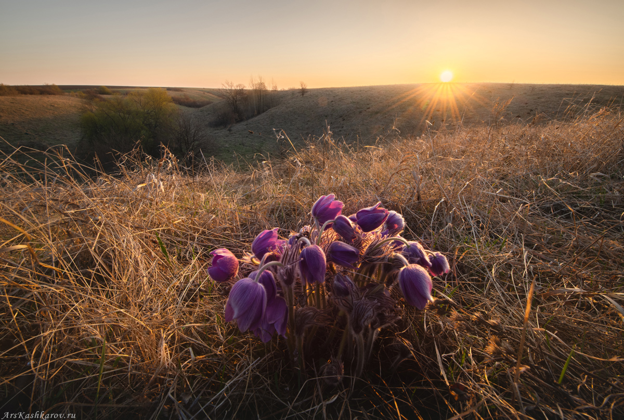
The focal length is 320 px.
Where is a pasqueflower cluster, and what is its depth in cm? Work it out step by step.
Location: (329, 280)
Endpoints: (228, 297), (447, 261)
Span in the image = √((447 − 228)² + (297 − 261)²) = 222 px
Physical span ≈ 19.6 cm
Depth = focal length × physical span ÷ span in the image = 320 × 19.6 ÷ 222 = 28.3 cm
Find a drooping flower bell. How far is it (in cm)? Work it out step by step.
Location: (246, 304)
Endpoints: (241, 331), (250, 279)
Span in the image = √((250 − 241)² + (331 − 279)²) = 53 px
Physical span ≈ 4.6 cm
Depth = focal length × physical span ÷ span in the image = 320 × 4.6 ÷ 53 = 27.8 cm
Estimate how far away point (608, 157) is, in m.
0.393
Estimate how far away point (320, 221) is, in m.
0.293
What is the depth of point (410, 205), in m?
0.368
